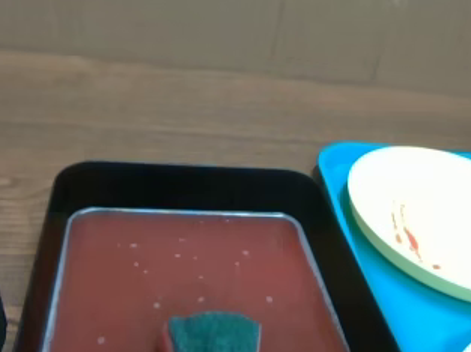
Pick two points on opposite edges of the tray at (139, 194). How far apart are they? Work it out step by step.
True size ~ 19.9 cm
Edge pixels: (30, 283), (364, 282)
Apparent size = sqrt((364 - 30)**2 + (283 - 282)**2) = 334 px
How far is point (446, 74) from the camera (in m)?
0.659
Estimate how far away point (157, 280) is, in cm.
30.8
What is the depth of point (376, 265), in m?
0.358
